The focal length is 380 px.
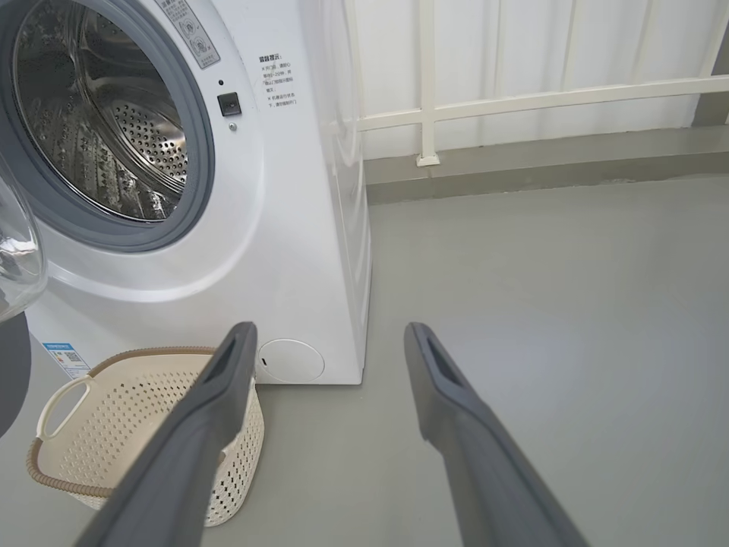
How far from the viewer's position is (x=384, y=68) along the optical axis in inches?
41.50

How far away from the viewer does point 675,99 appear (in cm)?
110.9

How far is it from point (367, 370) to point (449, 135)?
0.874 metres

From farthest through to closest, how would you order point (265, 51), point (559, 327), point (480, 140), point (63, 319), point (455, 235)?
point (480, 140)
point (455, 235)
point (559, 327)
point (63, 319)
point (265, 51)

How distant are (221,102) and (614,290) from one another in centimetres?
72.2

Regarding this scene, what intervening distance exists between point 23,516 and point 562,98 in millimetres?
1409

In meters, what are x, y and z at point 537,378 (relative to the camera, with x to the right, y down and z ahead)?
(0.252, 0.156, 0.580)

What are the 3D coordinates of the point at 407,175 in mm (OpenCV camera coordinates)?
(125, -287, 1123)

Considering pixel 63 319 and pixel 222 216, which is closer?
pixel 222 216

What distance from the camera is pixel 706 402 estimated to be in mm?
518

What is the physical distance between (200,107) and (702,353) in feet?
2.463

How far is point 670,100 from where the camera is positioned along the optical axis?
111.1cm

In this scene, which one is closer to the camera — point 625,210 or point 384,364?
point 384,364

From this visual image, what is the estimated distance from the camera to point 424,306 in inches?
29.30

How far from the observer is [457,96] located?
1.097 m

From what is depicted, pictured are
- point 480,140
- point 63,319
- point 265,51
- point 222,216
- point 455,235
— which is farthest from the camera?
point 480,140

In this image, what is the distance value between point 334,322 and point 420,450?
0.200 metres

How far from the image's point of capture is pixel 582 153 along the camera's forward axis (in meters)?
1.109

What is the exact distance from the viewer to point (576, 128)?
117.9 centimetres

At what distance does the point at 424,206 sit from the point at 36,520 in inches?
41.59

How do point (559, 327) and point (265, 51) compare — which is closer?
point (265, 51)

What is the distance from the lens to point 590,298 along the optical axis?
711mm

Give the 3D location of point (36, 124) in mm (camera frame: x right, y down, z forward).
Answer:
(-424, -195, 427)
